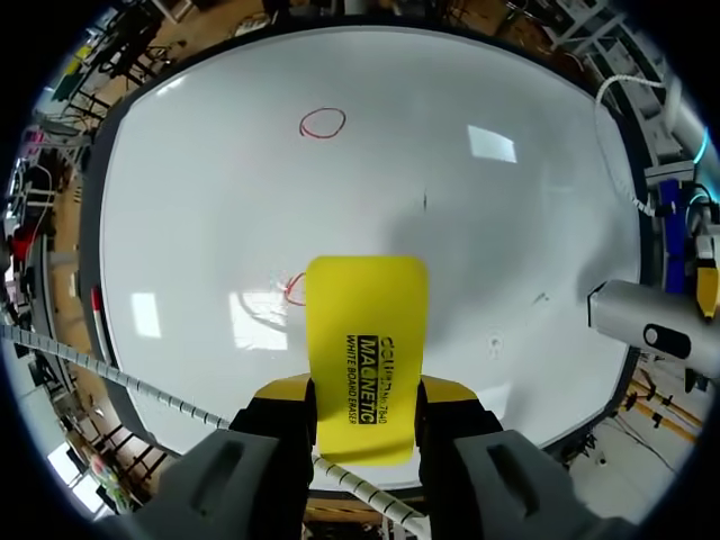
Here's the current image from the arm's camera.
[request] How far back is the point at (555, 327) relative to the flat yellow whiteboard eraser at (369, 360), as seen by the camera?
[reply] 4.4 inches.
[request] Say which is more distant from the camera: the point at (258, 164) or the point at (347, 430).
[reply] The point at (258, 164).
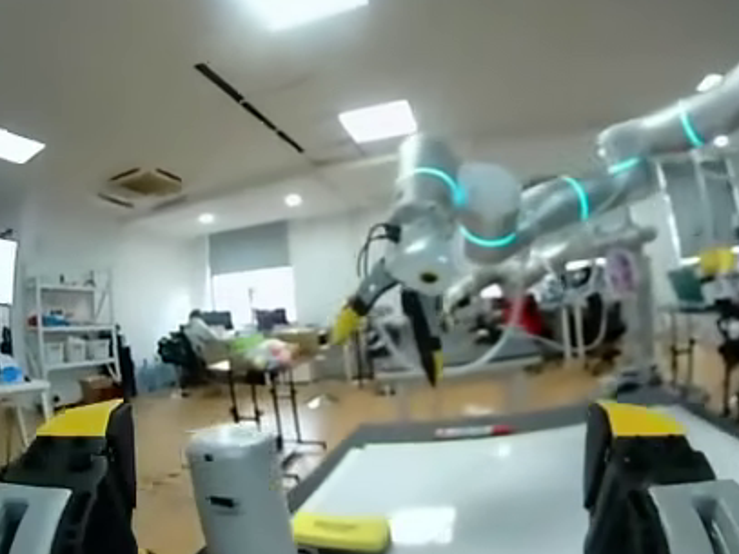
[request] How far back is the point at (329, 124) relative to the point at (97, 120), as seen by the camera?
[reply] 35.6 inches.
[request] Say which is more distant from the camera: the point at (191, 516) or the eraser at (342, 533).
[reply] The point at (191, 516).
